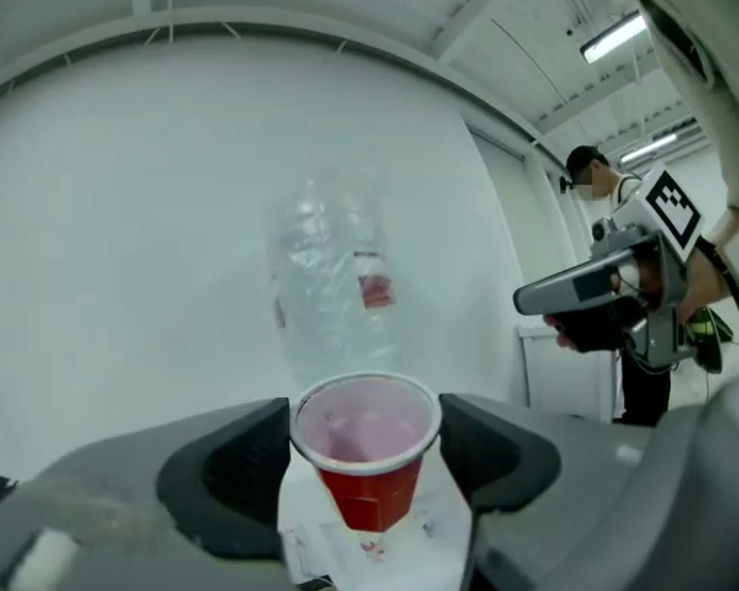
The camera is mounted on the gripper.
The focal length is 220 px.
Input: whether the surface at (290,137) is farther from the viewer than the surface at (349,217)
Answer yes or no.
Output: yes
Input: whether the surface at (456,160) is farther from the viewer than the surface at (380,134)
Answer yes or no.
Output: yes
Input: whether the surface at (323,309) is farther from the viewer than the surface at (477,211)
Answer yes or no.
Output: no
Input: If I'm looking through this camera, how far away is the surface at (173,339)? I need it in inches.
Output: approx. 19 inches
